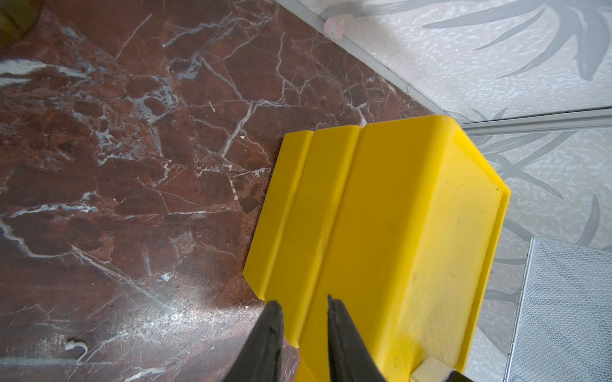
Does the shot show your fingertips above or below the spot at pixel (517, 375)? above
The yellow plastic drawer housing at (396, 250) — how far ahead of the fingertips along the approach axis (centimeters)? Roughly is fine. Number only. 4
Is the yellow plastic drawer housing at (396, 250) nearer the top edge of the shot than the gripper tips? yes
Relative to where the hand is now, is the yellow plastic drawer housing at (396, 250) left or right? right
